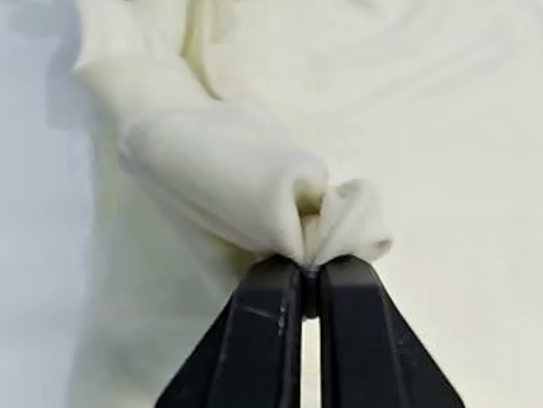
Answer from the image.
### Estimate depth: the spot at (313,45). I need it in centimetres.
27.8

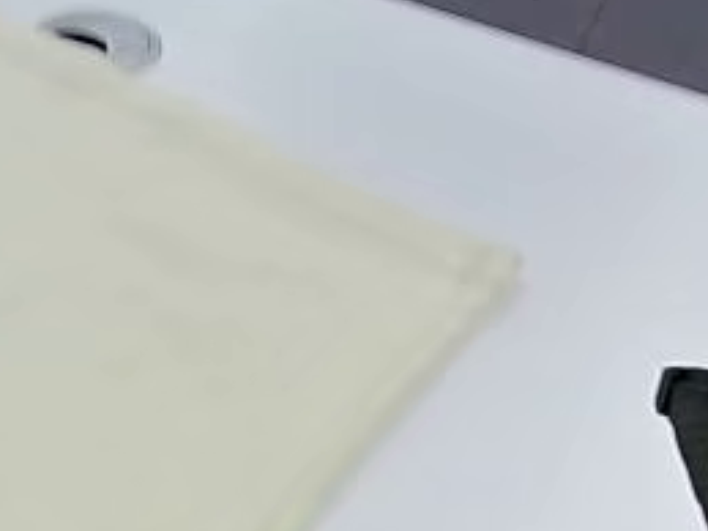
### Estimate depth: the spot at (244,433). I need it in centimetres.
24.0

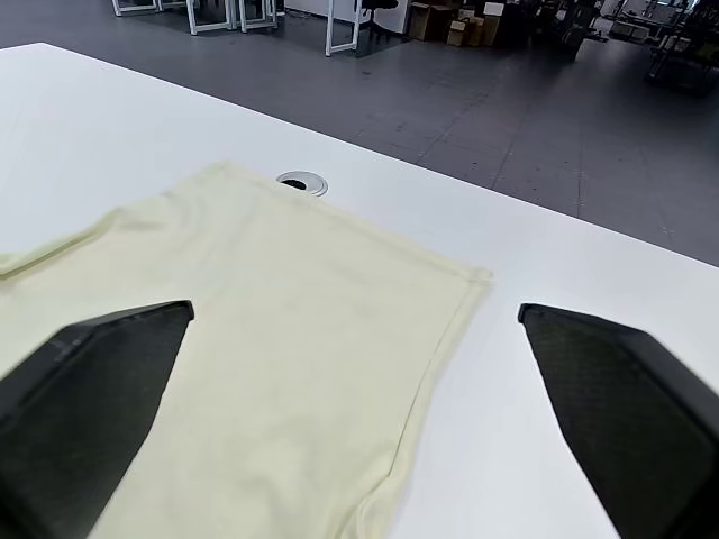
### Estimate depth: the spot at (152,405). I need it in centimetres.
8.3

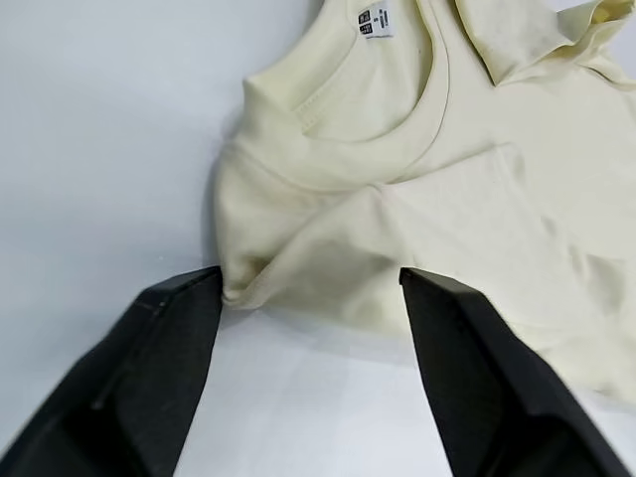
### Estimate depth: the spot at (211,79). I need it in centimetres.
10.7

